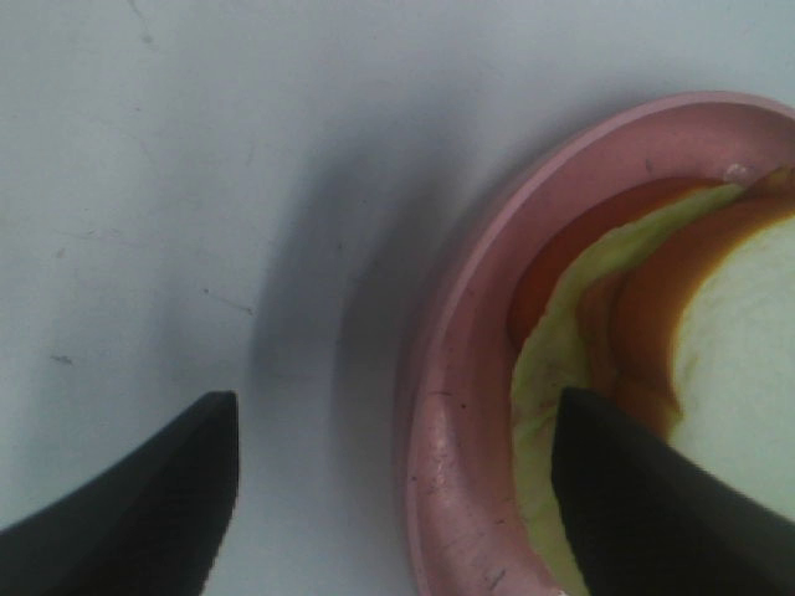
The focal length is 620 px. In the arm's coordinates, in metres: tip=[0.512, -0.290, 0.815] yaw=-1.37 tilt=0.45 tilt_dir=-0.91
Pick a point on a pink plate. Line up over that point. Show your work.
Pink plate: at (470, 551)
Going straight down, the gripper lands at: (309, 354)
Offset right in the picture ≈ 0.049 m
Offset up in the picture ≈ -0.067 m
Picture right, in the arm's axes = (cos(yaw), sin(yaw)) = (cos(-1.37), sin(-1.37)) = (0.199, -0.980)
Picture up, in the arm's axes = (-sin(yaw), cos(yaw)) = (0.980, 0.199)
Move = offset right * picture right + offset up * picture up = 0.049 * (0.199, -0.980) + (-0.067) * (0.980, 0.199) = (-0.056, -0.061) m
Target = tip + move = (0.512, -0.290) + (-0.056, -0.061) = (0.456, -0.351) m
Length of the move = sqrt((-0.056)^2 + (-0.061)^2) = 0.083 m
Lined up already (within 0.02 m)? 0.083 >= 0.02, so no
